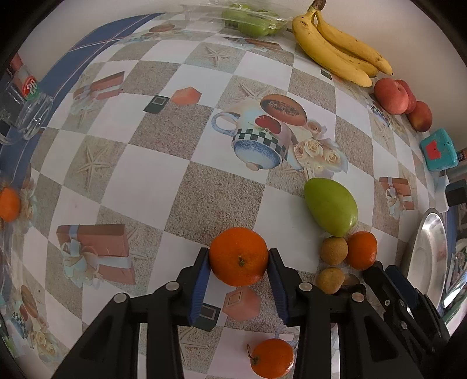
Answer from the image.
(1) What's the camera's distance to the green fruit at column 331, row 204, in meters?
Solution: 0.120
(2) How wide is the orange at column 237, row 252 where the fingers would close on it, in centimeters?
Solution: 3.6
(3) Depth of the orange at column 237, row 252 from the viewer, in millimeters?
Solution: 102
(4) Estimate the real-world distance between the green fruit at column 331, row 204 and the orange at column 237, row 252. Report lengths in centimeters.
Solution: 7.7
